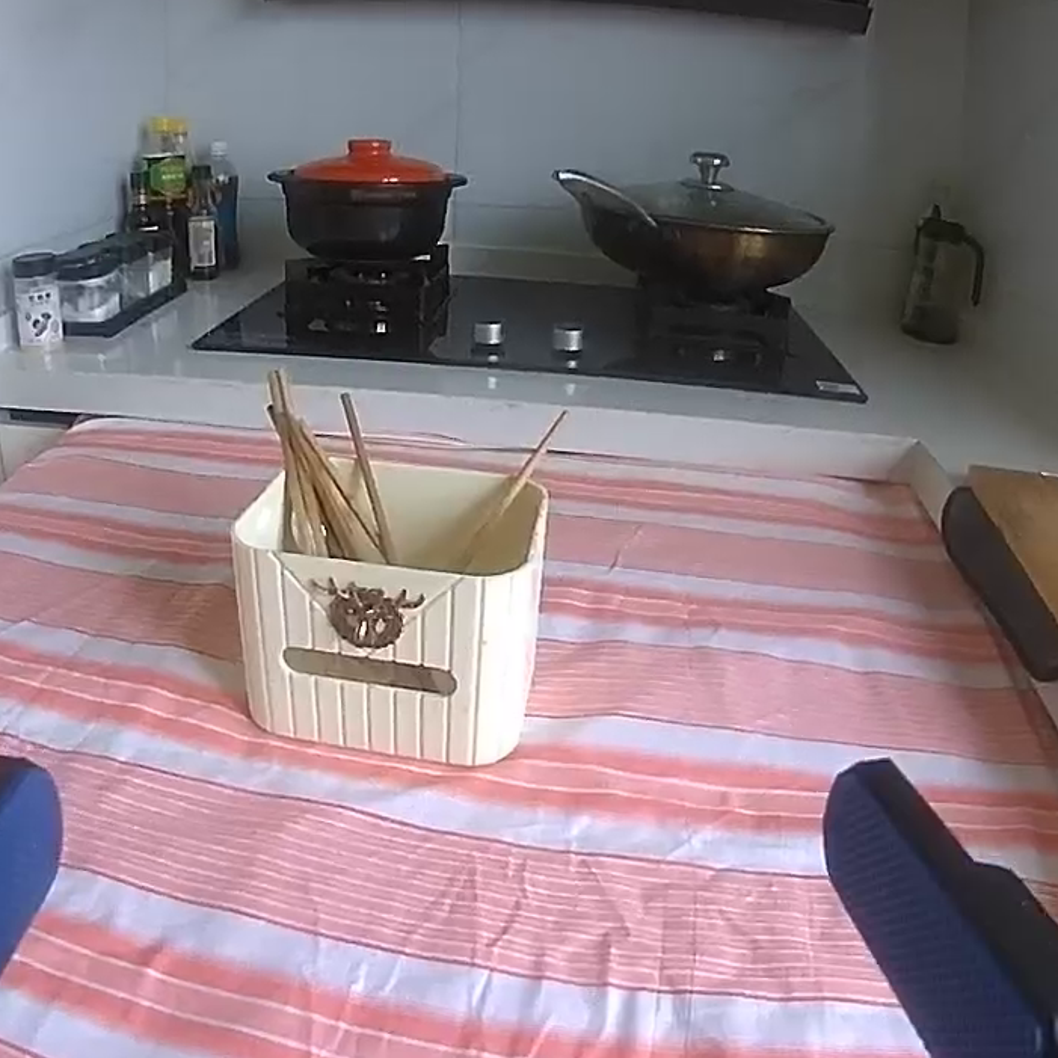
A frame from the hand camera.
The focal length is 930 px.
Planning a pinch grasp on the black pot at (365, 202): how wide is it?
approx. 20.4 cm

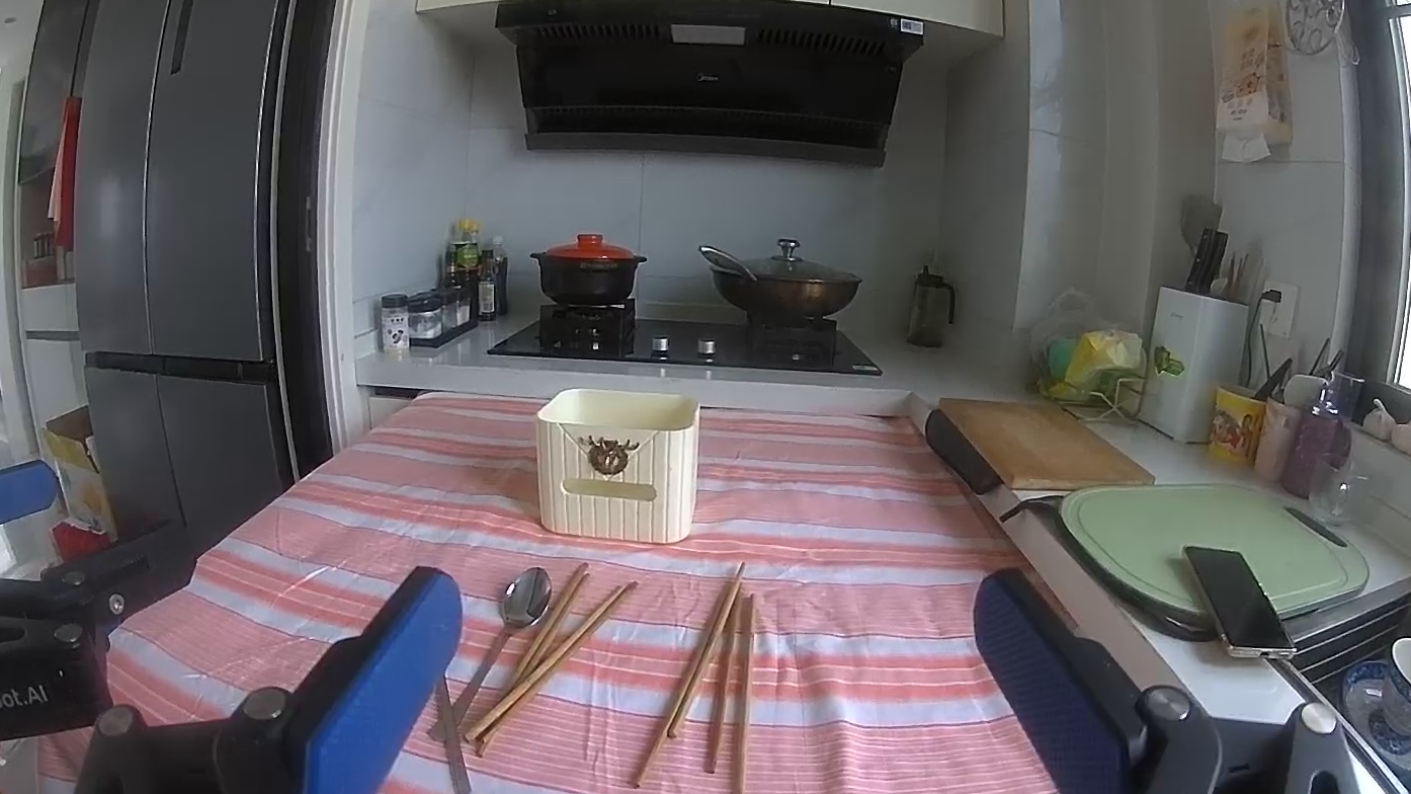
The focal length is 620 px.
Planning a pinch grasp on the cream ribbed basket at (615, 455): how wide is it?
approx. 16.2 cm

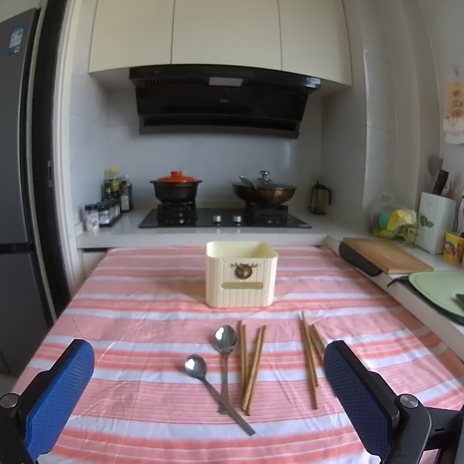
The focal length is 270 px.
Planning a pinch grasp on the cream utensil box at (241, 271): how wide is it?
approx. 15.9 cm

